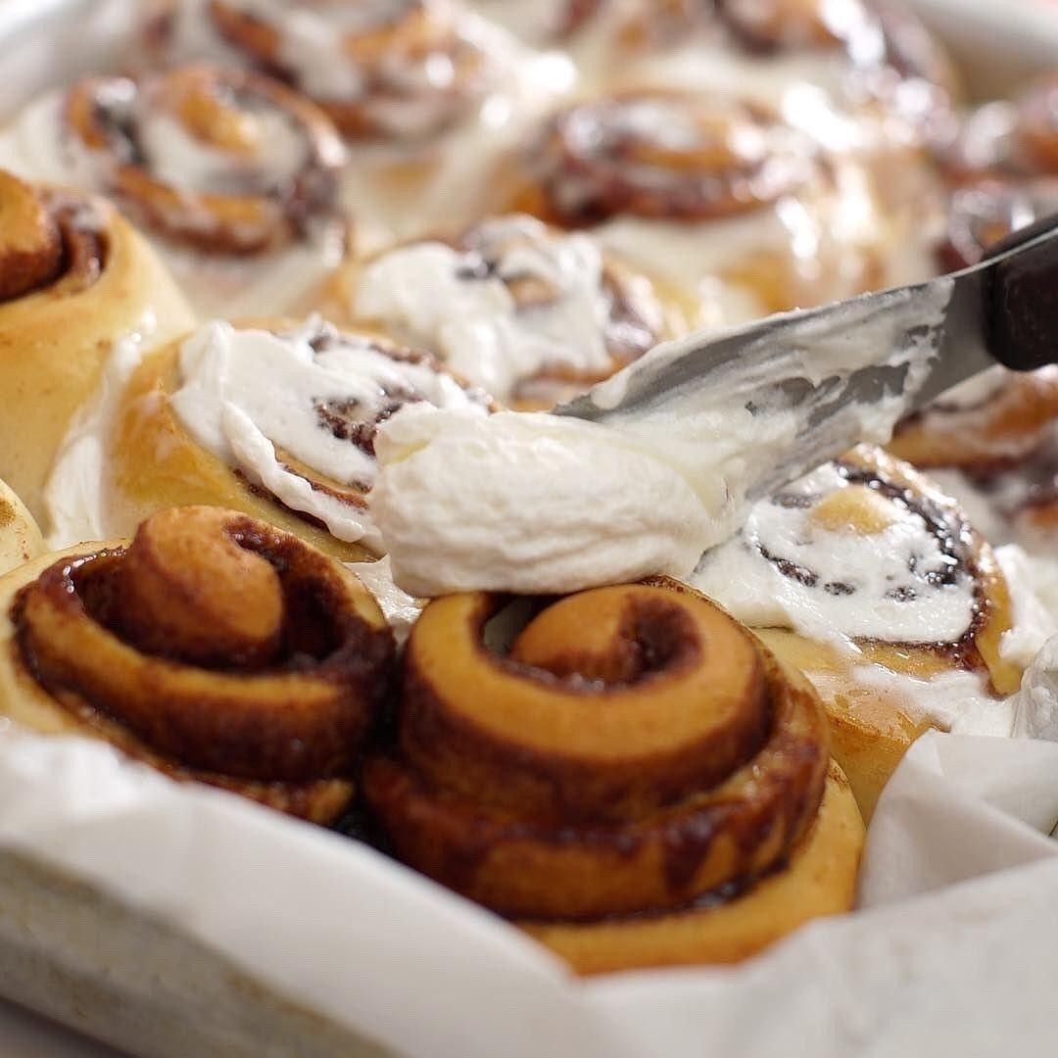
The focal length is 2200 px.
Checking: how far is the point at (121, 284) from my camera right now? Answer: Close to 449 millimeters.
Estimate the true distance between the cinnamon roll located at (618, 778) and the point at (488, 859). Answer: roughly 23 millimeters
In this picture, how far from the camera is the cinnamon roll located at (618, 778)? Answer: Roughly 327 millimeters.
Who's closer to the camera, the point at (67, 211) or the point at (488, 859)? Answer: The point at (488, 859), by the look of it.
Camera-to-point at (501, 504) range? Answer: Approximately 359 millimeters.
